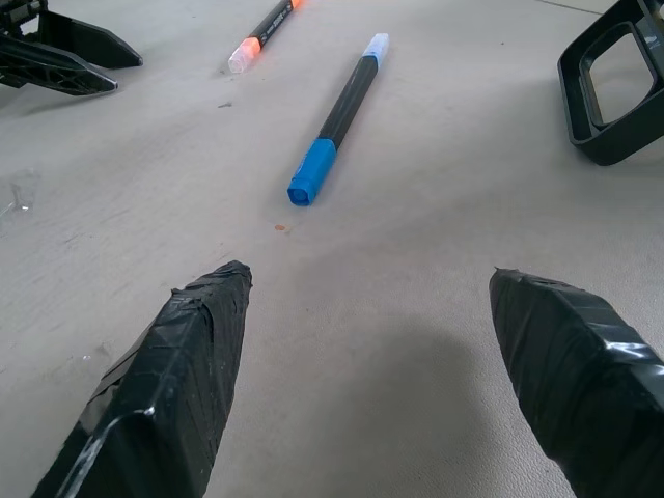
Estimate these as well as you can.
1. Please estimate how far the point at (285, 382) lies from the blue-tipped pen near (337, 115).
~12.5cm.
2. quick q: the blue-tipped pen near (337, 115) under 40cm from the cam?
Yep.
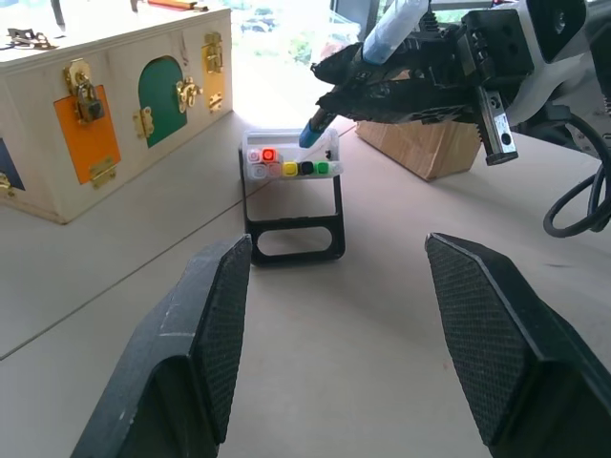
3. Please estimate how far the point at (283, 267) lies from the pen holder near (291, 204).
~8.4cm.
4. quick q: the pen holder near (291, 204) under 20cm from the cam?
Nope.
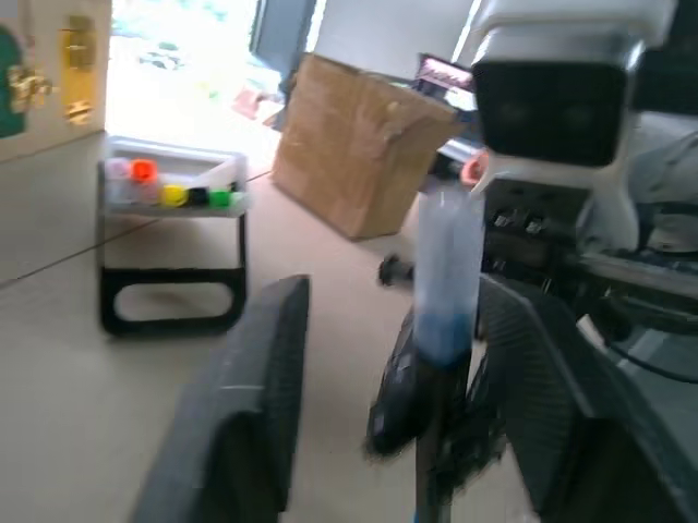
5. Please estimate how far the point at (625, 120) lies from the pen near (445, 272).
~7.2cm.
6. quick q: the pen near (445, 272) under 5.1cm from the cam?
Nope.
